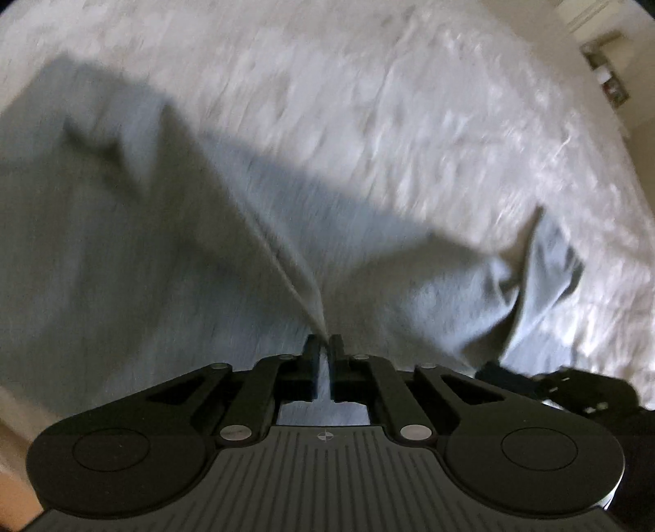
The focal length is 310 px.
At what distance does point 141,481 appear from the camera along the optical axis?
1.61 inches

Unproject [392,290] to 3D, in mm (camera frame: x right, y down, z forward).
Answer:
(58, 12, 264)

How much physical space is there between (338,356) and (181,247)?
0.17 meters

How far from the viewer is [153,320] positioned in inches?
8.10

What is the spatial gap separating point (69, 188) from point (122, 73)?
0.490ft

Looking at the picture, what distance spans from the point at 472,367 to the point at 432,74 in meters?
0.39

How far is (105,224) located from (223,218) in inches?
4.08

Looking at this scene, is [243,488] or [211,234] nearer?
[243,488]

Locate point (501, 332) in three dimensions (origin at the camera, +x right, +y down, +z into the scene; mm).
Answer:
(195, 61, 300)

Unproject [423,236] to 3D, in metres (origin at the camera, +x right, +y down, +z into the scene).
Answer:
(0.095, -0.040, 0.288)

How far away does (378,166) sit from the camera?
29.0cm

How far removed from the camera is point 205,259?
224 millimetres

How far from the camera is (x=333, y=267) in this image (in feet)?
0.84

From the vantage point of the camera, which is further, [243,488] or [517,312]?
[517,312]

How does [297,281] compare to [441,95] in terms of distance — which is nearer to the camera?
[297,281]

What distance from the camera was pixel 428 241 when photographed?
288 mm

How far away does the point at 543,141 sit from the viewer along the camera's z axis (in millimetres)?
412

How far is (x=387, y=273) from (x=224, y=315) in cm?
14.2

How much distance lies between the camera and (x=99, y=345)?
0.612ft

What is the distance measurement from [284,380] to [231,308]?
14.5 centimetres

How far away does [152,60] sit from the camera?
0.23 m

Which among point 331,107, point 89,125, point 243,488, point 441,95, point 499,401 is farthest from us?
point 441,95

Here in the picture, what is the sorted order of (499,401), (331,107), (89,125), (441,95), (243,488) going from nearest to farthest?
(243,488)
(499,401)
(89,125)
(331,107)
(441,95)
